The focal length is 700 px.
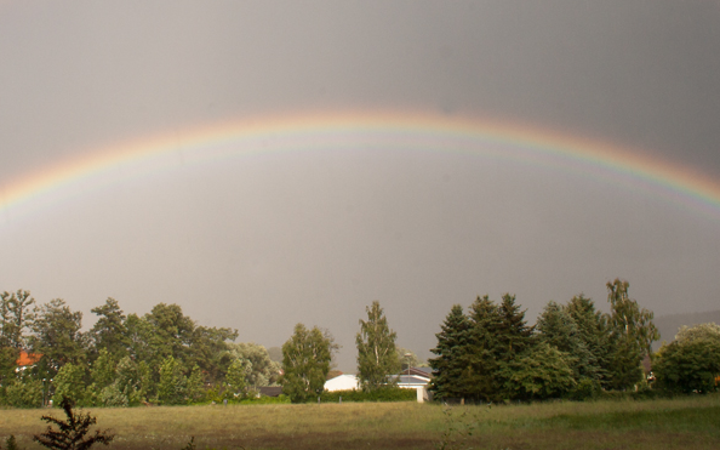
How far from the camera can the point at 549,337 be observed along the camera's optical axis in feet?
221

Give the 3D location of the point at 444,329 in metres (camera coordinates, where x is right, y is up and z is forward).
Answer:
(7.54, -9.39, 66.15)

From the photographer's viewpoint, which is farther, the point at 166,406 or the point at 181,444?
the point at 166,406

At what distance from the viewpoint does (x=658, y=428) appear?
28924 millimetres

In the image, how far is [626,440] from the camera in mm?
24326

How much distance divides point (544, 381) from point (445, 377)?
1025cm

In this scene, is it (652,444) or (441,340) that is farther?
(441,340)

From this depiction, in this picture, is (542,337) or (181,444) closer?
(181,444)

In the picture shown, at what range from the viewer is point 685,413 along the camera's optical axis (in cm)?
3424

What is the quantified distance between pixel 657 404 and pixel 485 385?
1928cm

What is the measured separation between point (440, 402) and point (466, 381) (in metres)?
3.11

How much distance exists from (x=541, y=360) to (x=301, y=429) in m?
29.4

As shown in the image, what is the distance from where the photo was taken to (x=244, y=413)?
56.5m

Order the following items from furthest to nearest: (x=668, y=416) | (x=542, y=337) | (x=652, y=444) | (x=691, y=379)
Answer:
1. (x=542, y=337)
2. (x=691, y=379)
3. (x=668, y=416)
4. (x=652, y=444)

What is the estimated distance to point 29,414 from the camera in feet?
182

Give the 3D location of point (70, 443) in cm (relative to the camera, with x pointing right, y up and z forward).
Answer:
(-586, -438, 1420)

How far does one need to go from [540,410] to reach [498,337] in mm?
18479

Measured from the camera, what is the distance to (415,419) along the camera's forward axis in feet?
134

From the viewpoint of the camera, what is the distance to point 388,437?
1150 inches

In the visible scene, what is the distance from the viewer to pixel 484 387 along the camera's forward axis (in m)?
61.1

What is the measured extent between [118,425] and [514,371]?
32.6 metres

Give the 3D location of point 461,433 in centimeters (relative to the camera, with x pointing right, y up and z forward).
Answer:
(385, -803, 2850)

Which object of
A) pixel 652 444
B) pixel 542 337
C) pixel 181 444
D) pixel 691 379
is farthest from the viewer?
pixel 542 337
